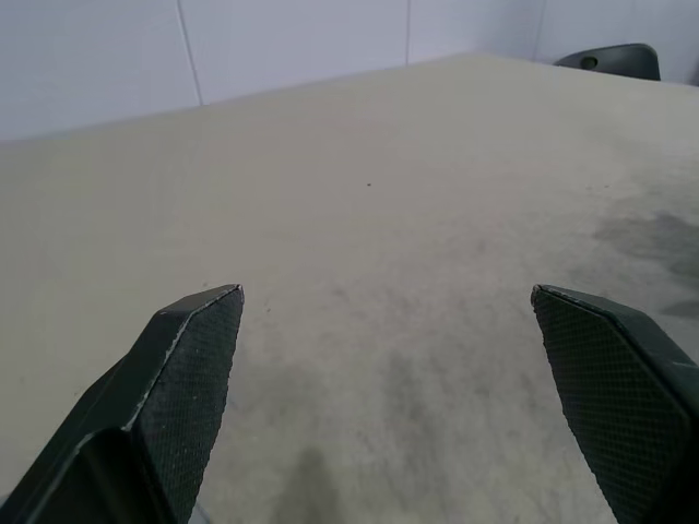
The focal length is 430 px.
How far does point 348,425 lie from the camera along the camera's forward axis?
0.17 meters

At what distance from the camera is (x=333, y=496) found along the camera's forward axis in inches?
5.92

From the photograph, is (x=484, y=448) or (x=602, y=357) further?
(x=484, y=448)

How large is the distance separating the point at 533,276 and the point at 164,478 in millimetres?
229

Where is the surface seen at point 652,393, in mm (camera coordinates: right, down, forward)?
(44, 19, 63)

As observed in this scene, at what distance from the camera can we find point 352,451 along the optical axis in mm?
164

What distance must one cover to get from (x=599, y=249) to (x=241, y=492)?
24.5cm

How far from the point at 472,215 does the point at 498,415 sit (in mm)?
166

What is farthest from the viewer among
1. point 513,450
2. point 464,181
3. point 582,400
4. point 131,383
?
point 464,181

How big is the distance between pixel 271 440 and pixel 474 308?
122 millimetres

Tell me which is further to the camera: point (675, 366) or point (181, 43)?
point (181, 43)

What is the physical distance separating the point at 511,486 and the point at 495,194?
231 millimetres

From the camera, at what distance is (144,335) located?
0.232 feet

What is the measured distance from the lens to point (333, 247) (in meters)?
0.28

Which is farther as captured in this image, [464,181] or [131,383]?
[464,181]

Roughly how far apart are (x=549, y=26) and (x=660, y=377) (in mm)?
1023

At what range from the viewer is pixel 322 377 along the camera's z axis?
193 mm

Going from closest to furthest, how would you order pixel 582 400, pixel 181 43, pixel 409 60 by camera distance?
pixel 582 400 < pixel 181 43 < pixel 409 60

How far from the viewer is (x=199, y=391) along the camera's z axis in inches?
2.99

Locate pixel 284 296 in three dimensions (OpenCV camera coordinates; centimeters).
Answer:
(-3.8, 1.8, 23.9)

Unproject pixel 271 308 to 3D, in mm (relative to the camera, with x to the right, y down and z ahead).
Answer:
(-44, 24, 232)

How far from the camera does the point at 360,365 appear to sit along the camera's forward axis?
0.653 ft

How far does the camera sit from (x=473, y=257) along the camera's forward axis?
26.7cm
